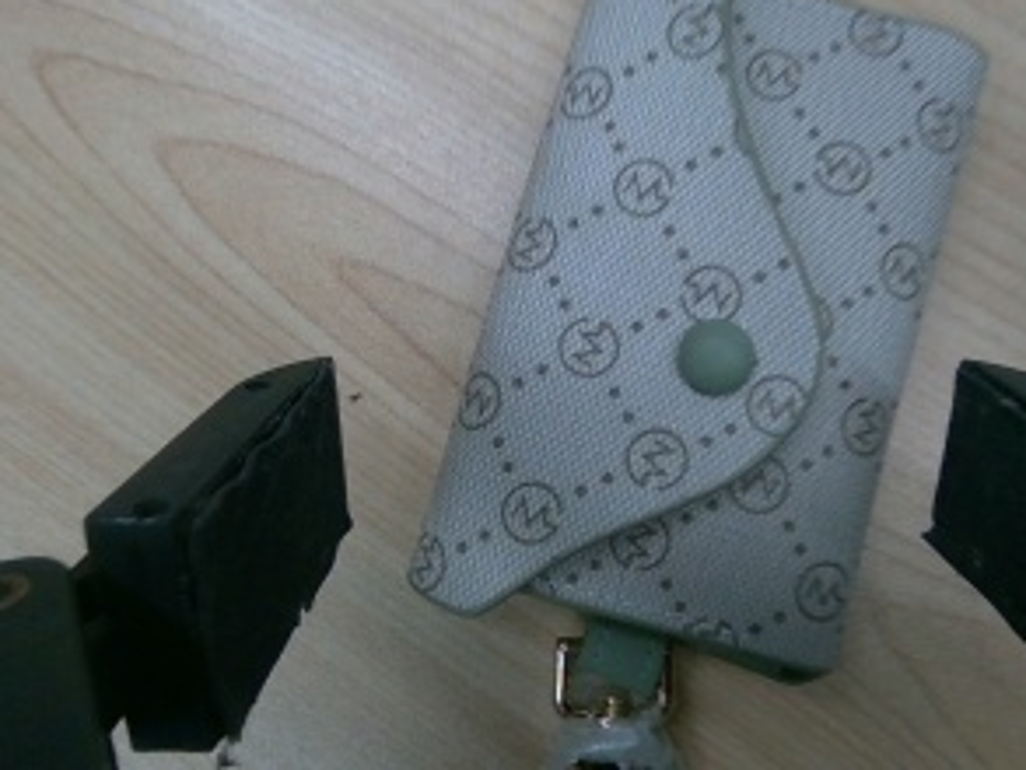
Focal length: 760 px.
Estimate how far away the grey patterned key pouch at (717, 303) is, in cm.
11.6
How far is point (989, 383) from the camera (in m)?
0.085
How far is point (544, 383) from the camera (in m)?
0.108
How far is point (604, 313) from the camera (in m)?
0.108
